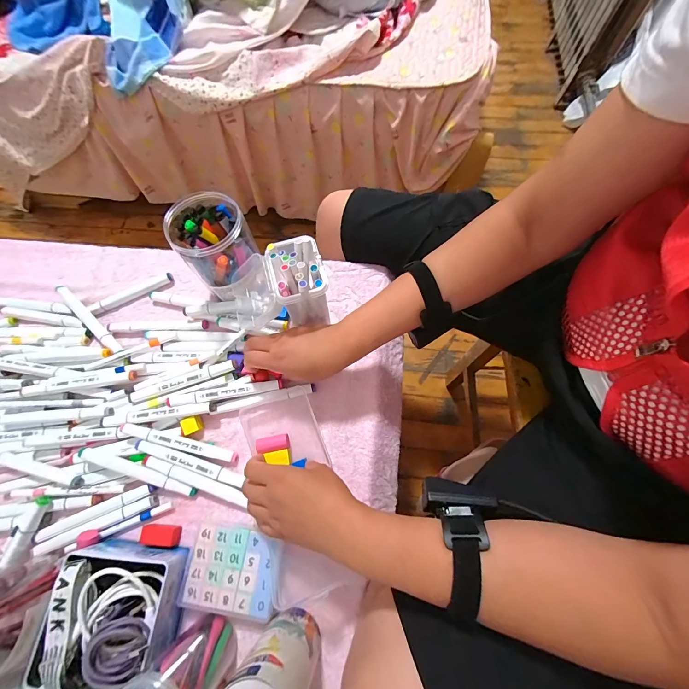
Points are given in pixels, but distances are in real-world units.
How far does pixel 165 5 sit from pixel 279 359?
3.028 feet

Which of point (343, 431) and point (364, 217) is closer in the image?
point (343, 431)

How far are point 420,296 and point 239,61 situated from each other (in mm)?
790

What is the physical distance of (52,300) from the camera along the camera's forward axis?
1.728ft

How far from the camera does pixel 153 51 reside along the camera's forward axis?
2.533ft

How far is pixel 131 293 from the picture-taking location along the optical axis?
0.527 metres

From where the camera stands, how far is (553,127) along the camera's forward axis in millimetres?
1294

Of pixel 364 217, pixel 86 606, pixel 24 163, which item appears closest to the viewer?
pixel 86 606

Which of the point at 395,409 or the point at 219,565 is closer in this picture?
the point at 219,565

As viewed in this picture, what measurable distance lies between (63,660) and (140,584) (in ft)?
0.251

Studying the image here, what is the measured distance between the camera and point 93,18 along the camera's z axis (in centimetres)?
82.4

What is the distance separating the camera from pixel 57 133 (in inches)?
34.98

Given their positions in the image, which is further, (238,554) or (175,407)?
(175,407)

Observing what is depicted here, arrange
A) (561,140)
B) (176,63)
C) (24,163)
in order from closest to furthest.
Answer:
(176,63)
(24,163)
(561,140)

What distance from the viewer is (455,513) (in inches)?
12.07

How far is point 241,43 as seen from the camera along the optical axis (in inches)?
29.77

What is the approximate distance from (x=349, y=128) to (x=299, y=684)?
1026 millimetres

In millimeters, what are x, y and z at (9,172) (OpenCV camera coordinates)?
(-1108, -570, 1066)

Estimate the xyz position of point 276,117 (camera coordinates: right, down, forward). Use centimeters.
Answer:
(-17.2, -57.2, 81.0)

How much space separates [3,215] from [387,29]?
57.99 inches

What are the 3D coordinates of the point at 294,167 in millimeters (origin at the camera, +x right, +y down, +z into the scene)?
(-146, -512, 931)

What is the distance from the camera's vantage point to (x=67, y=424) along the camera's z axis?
45.0cm

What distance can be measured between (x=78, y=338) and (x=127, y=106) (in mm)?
676
